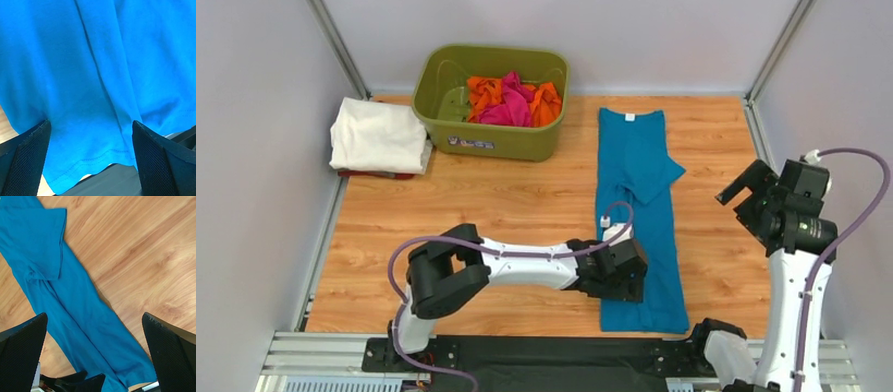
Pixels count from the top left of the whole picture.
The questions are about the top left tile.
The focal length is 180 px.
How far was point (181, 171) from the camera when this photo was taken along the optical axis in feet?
0.22

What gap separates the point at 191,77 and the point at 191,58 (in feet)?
0.06

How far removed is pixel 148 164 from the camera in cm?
10.4

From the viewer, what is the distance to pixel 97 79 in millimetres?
147

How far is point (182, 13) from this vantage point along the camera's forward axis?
156 millimetres

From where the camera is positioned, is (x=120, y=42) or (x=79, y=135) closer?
(x=120, y=42)

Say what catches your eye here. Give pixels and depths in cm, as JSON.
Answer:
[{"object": "blue cloth", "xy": [93, 68], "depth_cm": 14.2}]

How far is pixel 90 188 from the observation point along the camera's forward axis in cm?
20.5

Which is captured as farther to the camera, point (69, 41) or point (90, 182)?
point (90, 182)

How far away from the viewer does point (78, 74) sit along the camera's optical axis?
0.460 ft

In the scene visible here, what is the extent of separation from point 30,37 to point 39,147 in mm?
74

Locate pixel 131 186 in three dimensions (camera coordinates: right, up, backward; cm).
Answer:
(4.6, -12.1, -24.1)

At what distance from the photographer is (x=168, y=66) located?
0.17m

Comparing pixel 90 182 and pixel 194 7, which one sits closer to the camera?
pixel 194 7

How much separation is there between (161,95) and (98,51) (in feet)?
0.29

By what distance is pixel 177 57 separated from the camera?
0.17 meters

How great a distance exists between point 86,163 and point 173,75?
12.4cm

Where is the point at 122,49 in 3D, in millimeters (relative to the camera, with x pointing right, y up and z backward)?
(20, 38, -141)
